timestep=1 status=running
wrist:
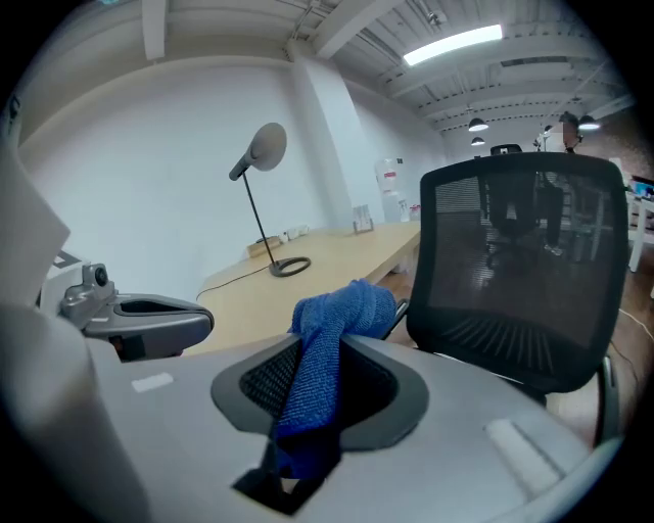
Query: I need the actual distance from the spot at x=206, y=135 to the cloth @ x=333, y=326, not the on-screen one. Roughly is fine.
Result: 59 inches
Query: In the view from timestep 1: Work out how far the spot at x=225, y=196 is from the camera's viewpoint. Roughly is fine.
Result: 39 inches
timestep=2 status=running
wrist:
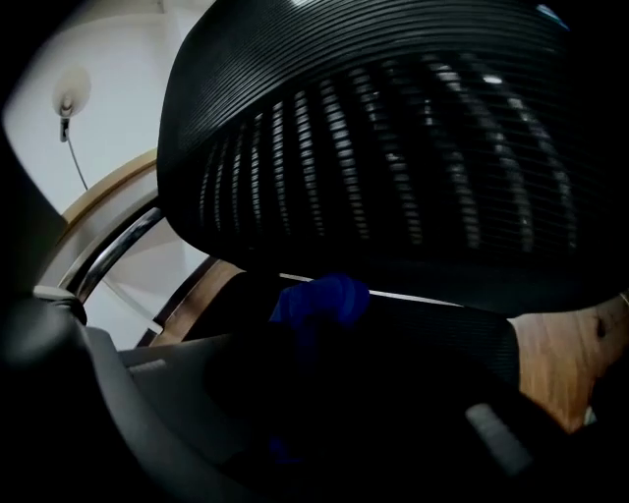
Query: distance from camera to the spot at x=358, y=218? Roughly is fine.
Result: 4 inches
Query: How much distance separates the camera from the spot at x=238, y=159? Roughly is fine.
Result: 4 inches
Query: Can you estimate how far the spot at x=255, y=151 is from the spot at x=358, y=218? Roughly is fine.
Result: 4 inches
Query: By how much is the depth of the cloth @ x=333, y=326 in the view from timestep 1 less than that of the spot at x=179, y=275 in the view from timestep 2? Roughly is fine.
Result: 36 inches
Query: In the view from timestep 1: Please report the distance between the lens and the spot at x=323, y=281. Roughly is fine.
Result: 17 inches
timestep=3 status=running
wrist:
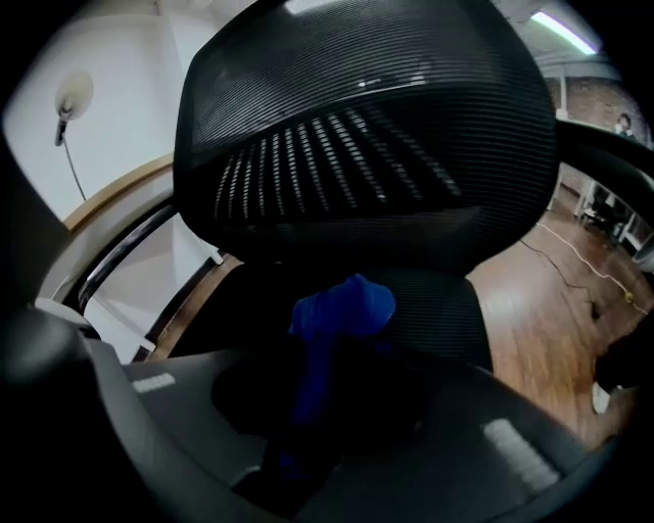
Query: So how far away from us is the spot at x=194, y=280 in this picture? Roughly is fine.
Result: 45 inches
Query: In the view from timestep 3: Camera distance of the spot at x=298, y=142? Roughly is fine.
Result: 5 inches
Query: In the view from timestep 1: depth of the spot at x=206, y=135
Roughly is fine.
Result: 32 inches
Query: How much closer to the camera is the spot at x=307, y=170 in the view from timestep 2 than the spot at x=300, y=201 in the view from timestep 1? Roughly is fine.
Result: 50 inches
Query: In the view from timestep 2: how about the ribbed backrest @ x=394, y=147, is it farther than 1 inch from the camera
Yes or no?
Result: yes
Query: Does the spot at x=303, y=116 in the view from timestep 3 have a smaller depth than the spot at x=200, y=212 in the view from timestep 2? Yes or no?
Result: yes
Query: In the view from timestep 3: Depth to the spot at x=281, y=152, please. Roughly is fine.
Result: 6 inches
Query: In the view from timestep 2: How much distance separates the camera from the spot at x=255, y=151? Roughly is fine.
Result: 4 inches
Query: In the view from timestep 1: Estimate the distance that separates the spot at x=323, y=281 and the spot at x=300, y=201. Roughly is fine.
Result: 44 inches
